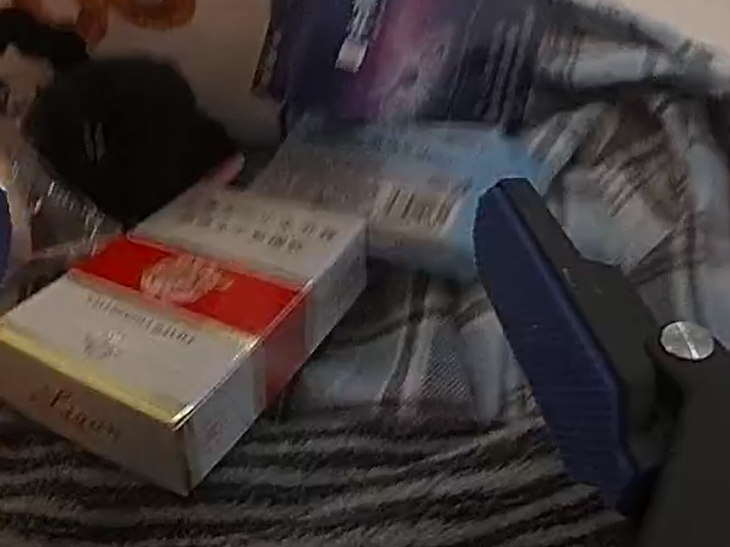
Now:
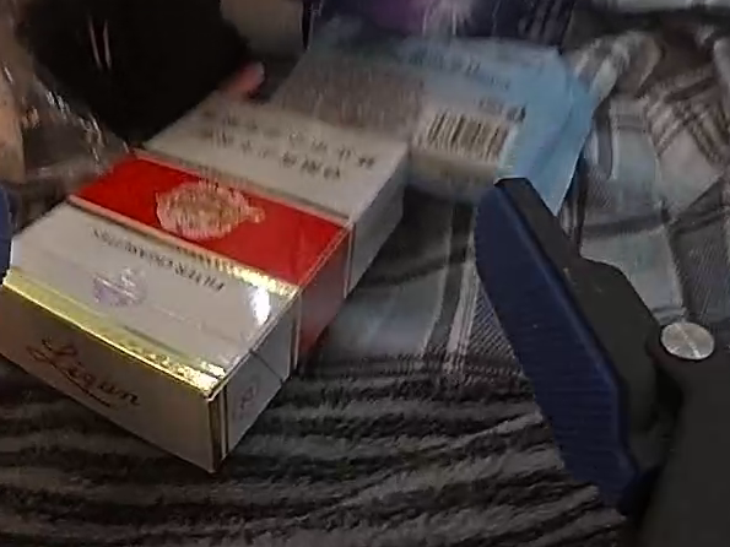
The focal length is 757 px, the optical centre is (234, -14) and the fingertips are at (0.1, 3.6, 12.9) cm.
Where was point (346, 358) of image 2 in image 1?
[314, 407]
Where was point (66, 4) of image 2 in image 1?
[64, 106]
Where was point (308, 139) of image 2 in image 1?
[277, 217]
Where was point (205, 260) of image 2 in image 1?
[180, 320]
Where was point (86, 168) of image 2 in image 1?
[84, 248]
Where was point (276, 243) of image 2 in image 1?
[242, 305]
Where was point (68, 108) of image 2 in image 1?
[68, 197]
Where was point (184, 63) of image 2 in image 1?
[167, 155]
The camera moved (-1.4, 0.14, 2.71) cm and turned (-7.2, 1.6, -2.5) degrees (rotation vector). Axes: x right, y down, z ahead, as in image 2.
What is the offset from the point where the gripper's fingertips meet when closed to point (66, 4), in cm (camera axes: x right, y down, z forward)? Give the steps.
Same point in image 1: (64, 106)
Lens distortion: too large to triangulate
Depth by eye ≈ 18.1 cm
Right of the camera = (x - centre x) × depth / focal length = (66 - 234) × 18.1 / 757 = -4.0 cm
Down from the camera = (y - centre y) × depth / focal length = (4 - (-14)) × 18.1 / 757 = 0.4 cm
From the fingertips = (right, down, depth) - fingertips = (-4.0, 0.4, 18.1) - (0.1, 3.6, 12.9) = (-4.1, -3.2, 5.2) cm
Would closing now pinch that exact spot? no
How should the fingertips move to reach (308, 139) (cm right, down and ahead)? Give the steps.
Same point in image 1: (277, 217)
Lens distortion: small
With the camera's turn undone = (277, 217) rotated by (7.2, -1.6, 2.5) degrees = (247, 117)
Shift in x = 247 - 308 = -61 px
Pixels from centre = 247 - 234 = 13 px
Depth = (focal length × move right - pixels from centre × move ahead) / shift = (757 × (-1.4) - 13 × 2.71) / (-61) = (-1059.8 - 35.23) / (-61) = -1095.03 / (-61) = 18.0 cm
Right of the camera = (x - centre x) × depth / focal length = (308 - 234) × 18.0 / 757 = 1.8 cm
Down from the camera = (y - centre y) × depth / focal length = (139 - (-14)) × 18.0 / 757 = 3.6 cm
From the fingertips = (right, down, depth) - fingertips = (1.8, 3.6, 18.0) - (0.1, 3.6, 12.9) = (1.7, 0.0, 5.1) cm
Would closing now pinch that exact spot? no
